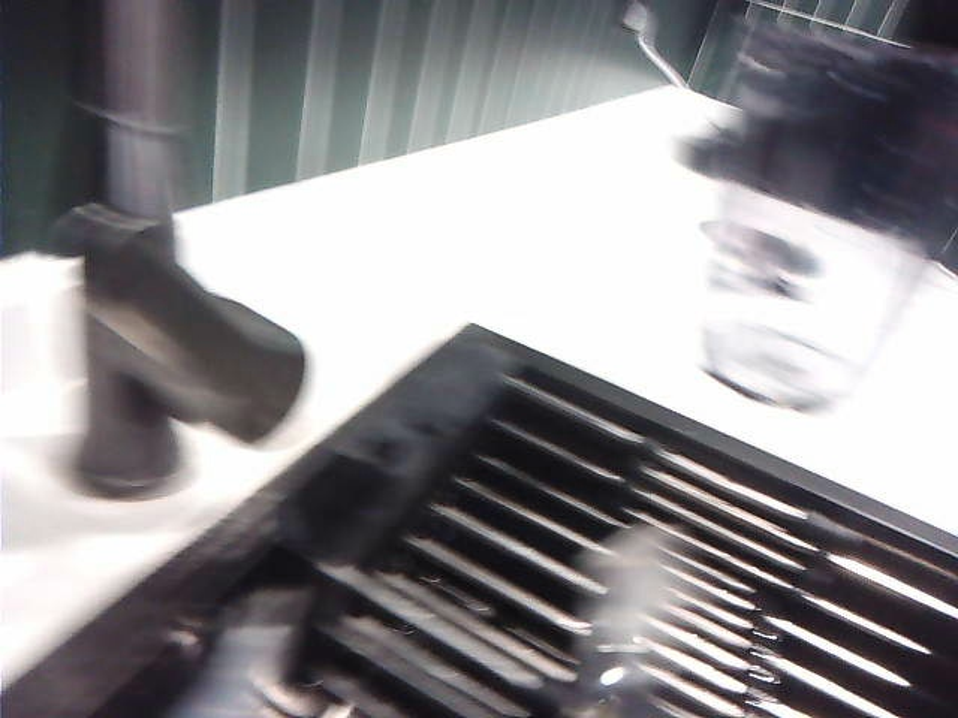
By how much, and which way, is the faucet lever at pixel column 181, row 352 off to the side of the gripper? 88 mm to the left
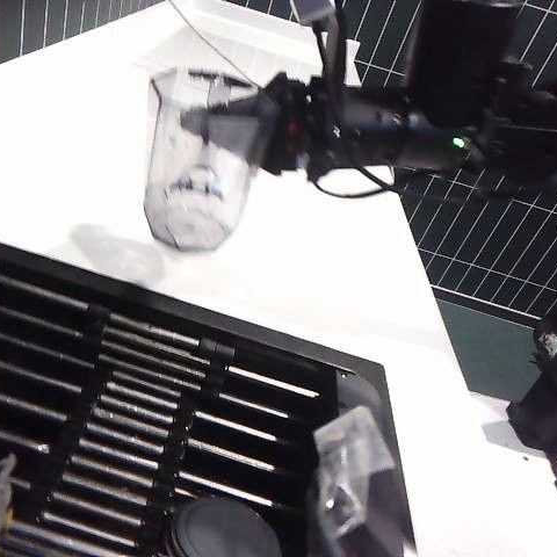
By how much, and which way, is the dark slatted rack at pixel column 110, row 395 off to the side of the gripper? 72 mm to the left
